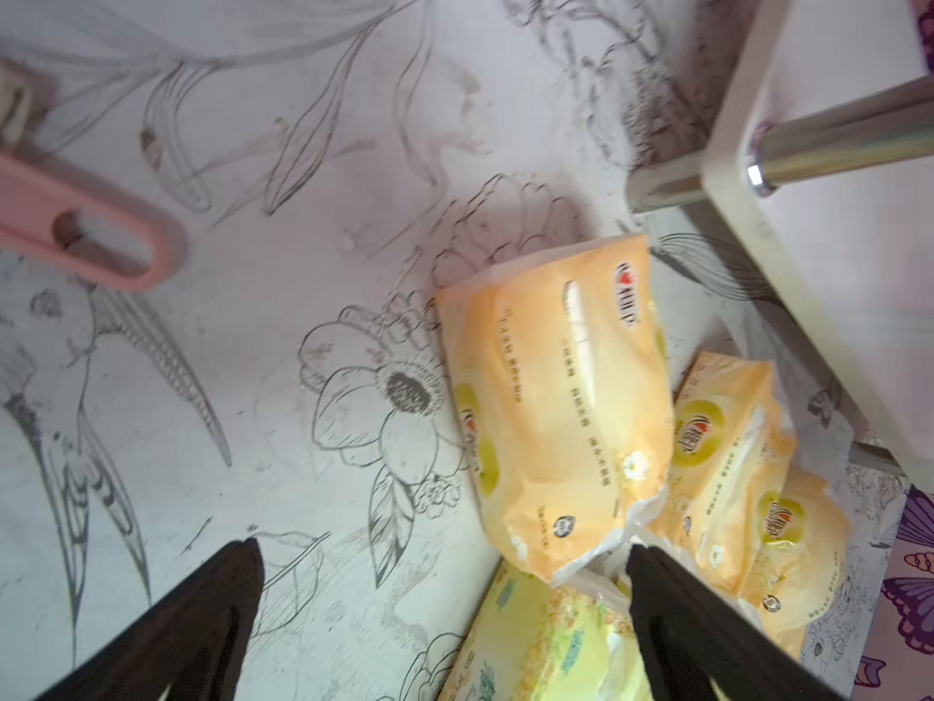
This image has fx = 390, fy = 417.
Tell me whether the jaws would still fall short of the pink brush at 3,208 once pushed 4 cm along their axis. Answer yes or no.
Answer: yes
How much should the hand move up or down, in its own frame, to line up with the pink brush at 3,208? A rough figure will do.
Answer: The gripper should go 0.07 m up.
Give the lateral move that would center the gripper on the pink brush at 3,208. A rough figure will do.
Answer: Just about 0.12 m left.
